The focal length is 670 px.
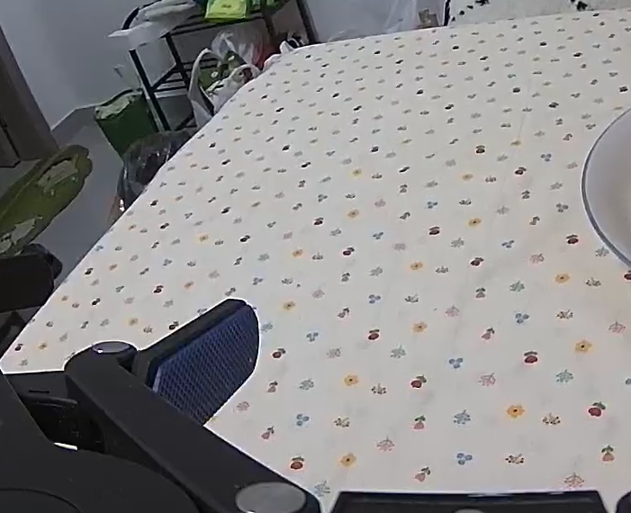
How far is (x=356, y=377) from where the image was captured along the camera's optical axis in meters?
0.35

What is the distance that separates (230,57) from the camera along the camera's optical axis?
6.564 ft

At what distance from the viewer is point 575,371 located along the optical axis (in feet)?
0.97

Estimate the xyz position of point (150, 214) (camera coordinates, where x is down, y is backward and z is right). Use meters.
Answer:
(-0.031, -0.558, -0.140)

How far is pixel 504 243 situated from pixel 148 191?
0.34 meters

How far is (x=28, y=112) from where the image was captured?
2.71m

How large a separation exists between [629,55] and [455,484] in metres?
0.39

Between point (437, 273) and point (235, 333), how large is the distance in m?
0.27

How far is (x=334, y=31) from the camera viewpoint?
2098 mm

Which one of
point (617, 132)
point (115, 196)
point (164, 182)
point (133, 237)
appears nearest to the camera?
point (617, 132)

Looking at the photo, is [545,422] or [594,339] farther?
[594,339]

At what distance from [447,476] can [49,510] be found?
0.814 ft

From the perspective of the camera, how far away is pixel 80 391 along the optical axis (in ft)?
0.29

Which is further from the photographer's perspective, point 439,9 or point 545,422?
point 439,9

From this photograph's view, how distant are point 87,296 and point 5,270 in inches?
10.92

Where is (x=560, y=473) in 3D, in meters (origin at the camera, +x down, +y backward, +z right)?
(0.095, -0.260, 0.097)

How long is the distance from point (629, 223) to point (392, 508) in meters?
0.31

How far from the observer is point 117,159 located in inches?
99.06

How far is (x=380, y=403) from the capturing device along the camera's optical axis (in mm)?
328

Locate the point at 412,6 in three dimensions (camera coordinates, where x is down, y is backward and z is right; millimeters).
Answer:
(-655, -1670, 244)

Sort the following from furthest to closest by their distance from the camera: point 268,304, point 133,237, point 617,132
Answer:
point 133,237, point 268,304, point 617,132

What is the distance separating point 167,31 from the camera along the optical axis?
6.886 feet
